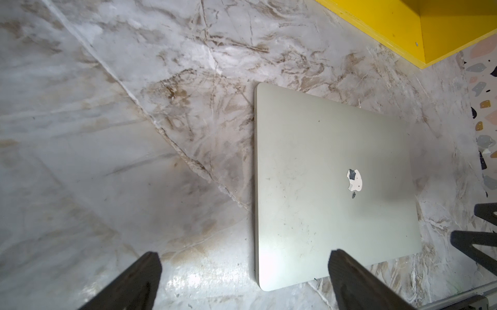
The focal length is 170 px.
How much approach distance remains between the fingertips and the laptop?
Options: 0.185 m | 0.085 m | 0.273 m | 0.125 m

0.125 m

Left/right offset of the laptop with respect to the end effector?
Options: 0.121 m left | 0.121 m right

0.121 m right

